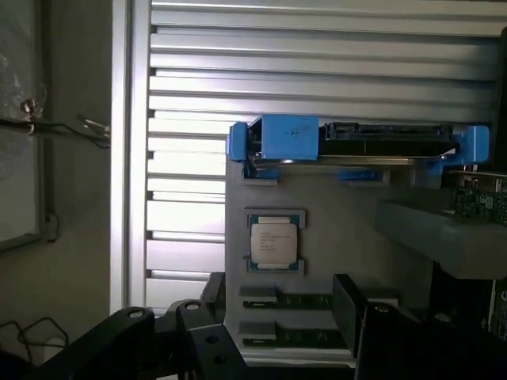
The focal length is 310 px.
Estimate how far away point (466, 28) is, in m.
0.287
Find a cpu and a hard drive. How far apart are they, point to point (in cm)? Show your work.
Cpu: at (273, 241), depth ≈ 28.8 cm
Hard drive: at (356, 143), depth ≈ 14.7 cm
Difference in the image plane ≈ 7.3 cm
Depth difference = 28.8 - 14.7 = 14.1 cm
Distance = √(difference in the image plane² + depth difference²) = √(7.3² + 14.1²) = 15.9 cm
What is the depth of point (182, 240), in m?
0.311
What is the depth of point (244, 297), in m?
0.282
